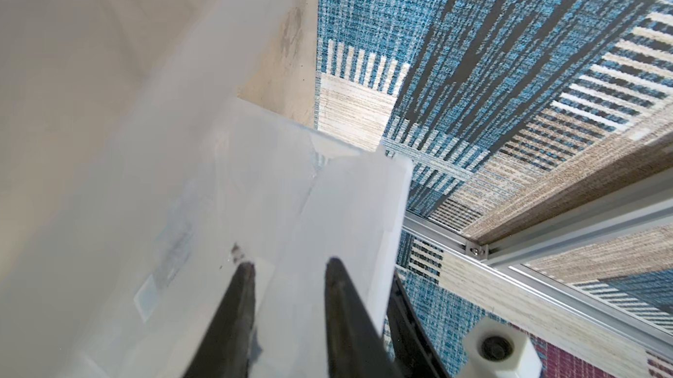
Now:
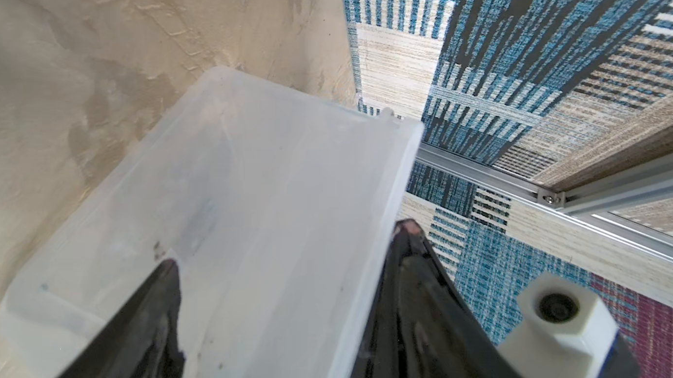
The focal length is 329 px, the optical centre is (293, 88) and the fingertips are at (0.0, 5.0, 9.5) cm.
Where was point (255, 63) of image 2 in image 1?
[249, 97]
